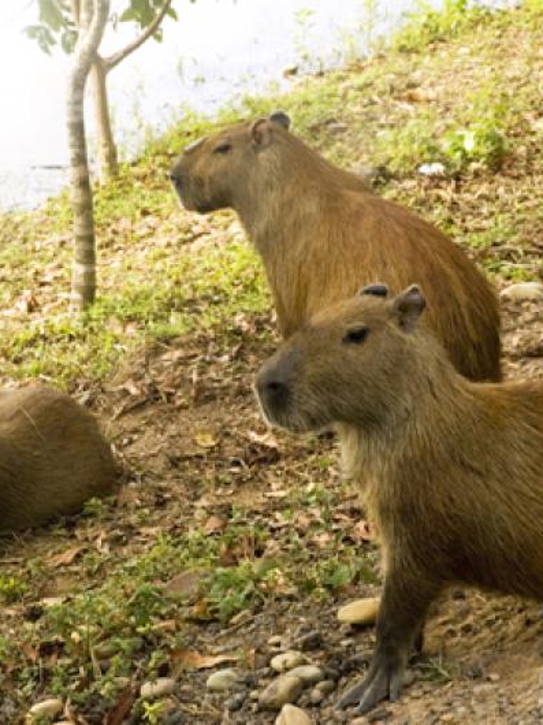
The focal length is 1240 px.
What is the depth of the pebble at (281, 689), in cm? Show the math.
Edge pixels: (264, 709), (299, 676)
Actual size ≈ 13.3 cm
Apparent size = √((299 - 264)² + (709 - 676)²) = 48 px
Distance from the camera = focal length × actual size / apparent size = 1240 × 13.3 / 48 = 343.6 cm
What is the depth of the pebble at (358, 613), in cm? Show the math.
Edge pixels: (336, 614), (379, 610)
Actual size ≈ 13.3 cm
Apparent size = √((379 - 336)² + (614 - 610)²) = 43 px
Distance from the camera = focal length × actual size / apparent size = 1240 × 13.3 / 43 = 383.5 cm
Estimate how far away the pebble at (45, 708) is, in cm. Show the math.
Edge pixels: (28, 709), (63, 709)
Actual size ≈ 10.3 cm
Apparent size = 63 - 28 = 35 px
Distance from the camera = focal length × actual size / apparent size = 1240 × 10.3 / 35 = 364.9 cm
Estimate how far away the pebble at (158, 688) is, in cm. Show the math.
Edge pixels: (139, 694), (176, 682)
Actual size ≈ 11.4 cm
Apparent size = √((176 - 139)² + (694 - 682)²) = 39 px
Distance from the camera = focal length × actual size / apparent size = 1240 × 11.4 / 39 = 362.5 cm
